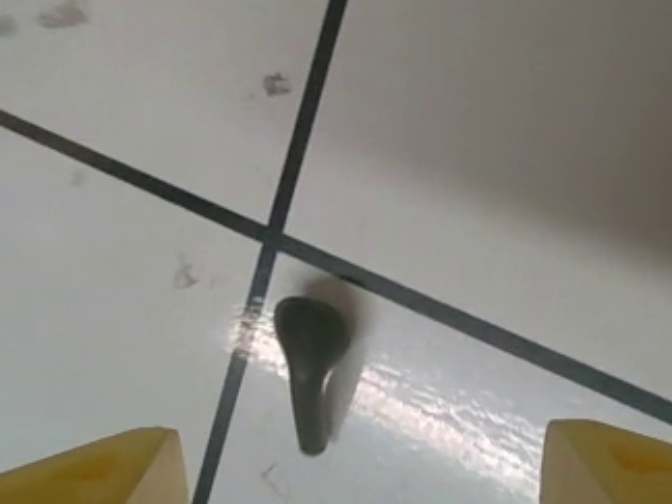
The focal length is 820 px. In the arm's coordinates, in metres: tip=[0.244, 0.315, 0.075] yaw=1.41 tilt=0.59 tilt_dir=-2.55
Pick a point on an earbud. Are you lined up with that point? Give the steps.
Earbud: at (310, 370)
Spot straight below the gripper: (503, 335)
Error right in the image ≈ -0.037 m
Error up in the image ≈ -0.009 m
Image right, in the arm's axes = (cos(yaw), sin(yaw)) = (cos(1.41), sin(1.41)) = (0.160, 0.987)
Image up, in the arm's axes = (-sin(yaw), cos(yaw)) = (-0.987, 0.160)
Move = error right · image right + error up · image up = -0.037 · (0.160, 0.987) + (-0.009) · (-0.987, 0.160) = (0.003, -0.038) m
Goal = tip + move = (0.244, 0.315) + (0.003, -0.038) = (0.247, 0.277) m
Length of the move = √(0.003² + (-0.038)²) = 0.038 m
Lined up (within 0.02 m)? 0.038 ≥ 0.02, so no
